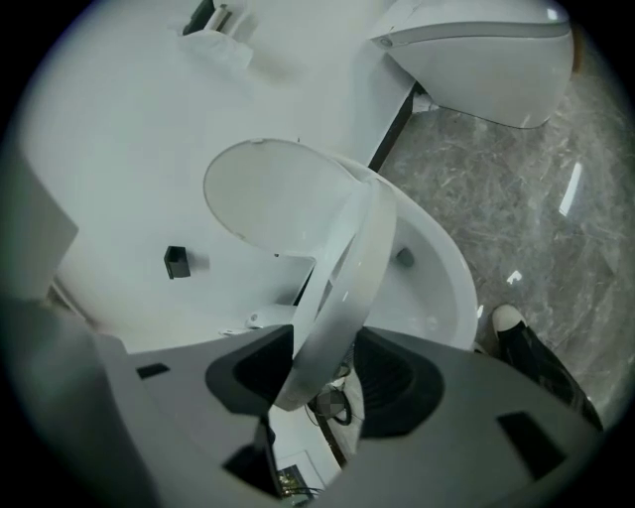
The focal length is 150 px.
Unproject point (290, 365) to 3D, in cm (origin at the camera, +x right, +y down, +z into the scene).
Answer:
(-2.3, 8.5, 9.6)

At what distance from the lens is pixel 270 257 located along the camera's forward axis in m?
1.032

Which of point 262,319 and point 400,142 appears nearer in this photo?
point 400,142

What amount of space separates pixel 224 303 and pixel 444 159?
5.960 ft

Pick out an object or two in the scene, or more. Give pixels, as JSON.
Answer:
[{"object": "seat ring", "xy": [347, 267]}, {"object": "shoe", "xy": [512, 322]}]

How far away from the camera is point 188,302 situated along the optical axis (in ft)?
3.218

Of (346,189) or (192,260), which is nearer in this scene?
(346,189)

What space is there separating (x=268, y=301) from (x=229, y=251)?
0.716 meters

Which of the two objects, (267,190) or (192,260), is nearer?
(267,190)

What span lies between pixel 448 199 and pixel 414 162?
0.290 metres

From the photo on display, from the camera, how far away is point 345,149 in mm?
709

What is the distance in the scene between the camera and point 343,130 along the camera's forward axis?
0.633 m

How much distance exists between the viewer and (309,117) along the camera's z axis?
21.40 inches

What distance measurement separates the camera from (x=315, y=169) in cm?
37.9

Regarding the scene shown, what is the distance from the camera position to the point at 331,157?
36.6 cm

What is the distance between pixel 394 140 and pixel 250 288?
1.491 m

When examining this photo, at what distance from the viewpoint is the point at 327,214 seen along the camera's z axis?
1.569ft

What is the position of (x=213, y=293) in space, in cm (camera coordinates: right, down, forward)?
(-86.6, 32.5, 103.6)
